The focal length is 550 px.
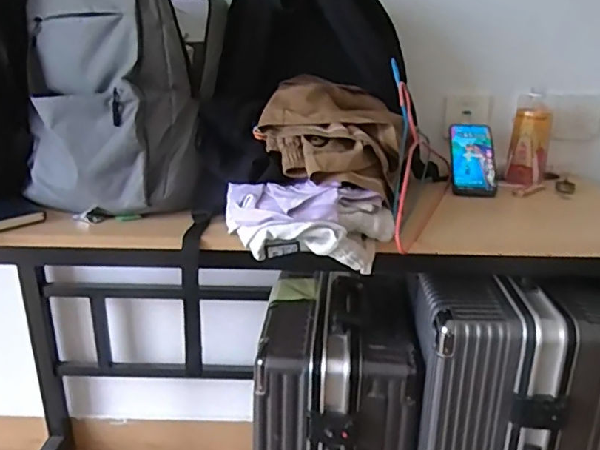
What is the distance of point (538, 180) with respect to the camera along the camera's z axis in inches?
40.36

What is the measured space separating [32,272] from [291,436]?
0.641 m

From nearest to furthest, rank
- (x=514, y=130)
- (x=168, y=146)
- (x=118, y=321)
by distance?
1. (x=168, y=146)
2. (x=514, y=130)
3. (x=118, y=321)

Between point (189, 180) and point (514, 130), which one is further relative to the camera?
point (514, 130)

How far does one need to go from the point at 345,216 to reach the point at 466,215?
26.9 cm

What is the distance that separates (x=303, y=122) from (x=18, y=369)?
877 mm

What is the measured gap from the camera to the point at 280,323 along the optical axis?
91.1 centimetres

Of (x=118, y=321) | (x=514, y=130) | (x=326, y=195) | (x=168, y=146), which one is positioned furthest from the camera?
(x=118, y=321)

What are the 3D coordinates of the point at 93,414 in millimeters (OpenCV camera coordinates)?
(-487, 446, 1304)

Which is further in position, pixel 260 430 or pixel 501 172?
pixel 501 172

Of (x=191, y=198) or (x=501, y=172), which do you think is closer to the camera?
(x=191, y=198)

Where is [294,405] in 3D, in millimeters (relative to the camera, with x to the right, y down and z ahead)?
(-9, 268, 817)

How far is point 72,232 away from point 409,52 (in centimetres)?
72.3

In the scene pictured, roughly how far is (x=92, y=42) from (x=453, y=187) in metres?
0.628

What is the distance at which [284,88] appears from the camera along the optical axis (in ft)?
2.817

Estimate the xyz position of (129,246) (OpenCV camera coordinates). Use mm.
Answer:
(-246, 31, 796)

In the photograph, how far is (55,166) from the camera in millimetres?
812

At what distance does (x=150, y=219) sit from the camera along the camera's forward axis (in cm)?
82.2

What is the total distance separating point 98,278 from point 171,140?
0.487 m

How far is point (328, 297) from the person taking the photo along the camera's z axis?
0.951m

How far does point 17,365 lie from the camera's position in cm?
119.8

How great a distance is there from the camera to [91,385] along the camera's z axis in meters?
1.303

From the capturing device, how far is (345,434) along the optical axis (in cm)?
80.6
